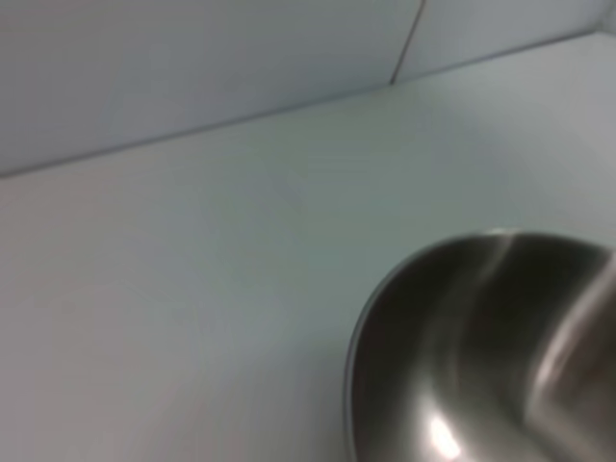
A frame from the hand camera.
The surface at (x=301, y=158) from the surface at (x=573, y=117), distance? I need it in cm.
28.7
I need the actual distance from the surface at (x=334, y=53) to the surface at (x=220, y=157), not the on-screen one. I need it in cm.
12.7
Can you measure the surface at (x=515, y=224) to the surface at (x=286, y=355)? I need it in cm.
21.0
